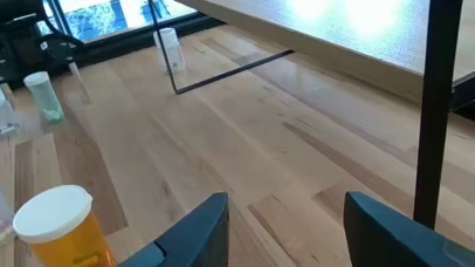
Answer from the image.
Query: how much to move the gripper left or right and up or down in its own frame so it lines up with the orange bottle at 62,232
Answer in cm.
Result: 12 cm left, 7 cm down.
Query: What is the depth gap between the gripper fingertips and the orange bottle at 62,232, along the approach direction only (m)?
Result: 0.09 m.
